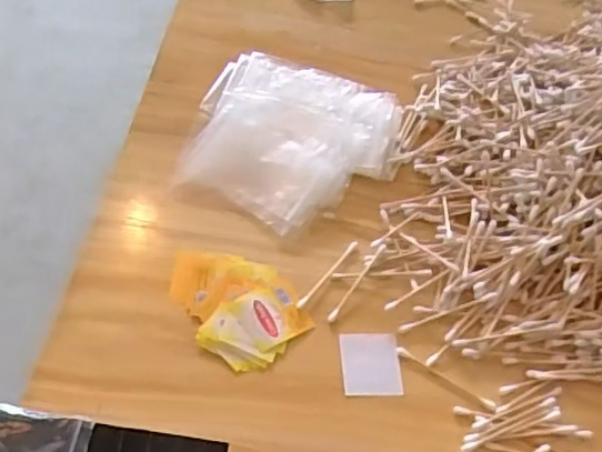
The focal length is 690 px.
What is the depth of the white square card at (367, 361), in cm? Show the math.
Edge pixels: (341, 366), (400, 366)
True size ~ 4.0 cm
Size in the image = 400 - 341 = 59 px
Distance = focal length * true size / size in the image = 690 * 4.0 / 59 = 46.8 cm
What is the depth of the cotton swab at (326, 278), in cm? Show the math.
Edge pixels: (357, 241), (298, 307)
True size ~ 6.4 cm
Size in the image = sqrt((357 - 298)**2 + (307 - 241)**2) = 89 px
Distance = focal length * true size / size in the image = 690 * 6.4 / 89 = 49.6 cm
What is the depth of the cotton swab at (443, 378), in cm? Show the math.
Edge pixels: (396, 348), (494, 408)
True size ~ 7.7 cm
Size in the image = sqrt((494 - 396)**2 + (408 - 348)**2) = 115 px
Distance = focal length * true size / size in the image = 690 * 7.7 / 115 = 46.2 cm
